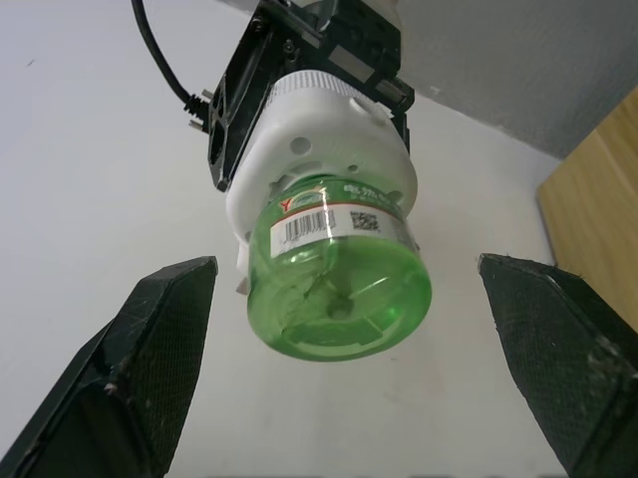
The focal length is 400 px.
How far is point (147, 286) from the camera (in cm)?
7.7
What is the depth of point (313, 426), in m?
0.24
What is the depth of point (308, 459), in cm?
22.7
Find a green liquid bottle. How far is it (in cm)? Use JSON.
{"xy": [342, 291], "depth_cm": 10.1}
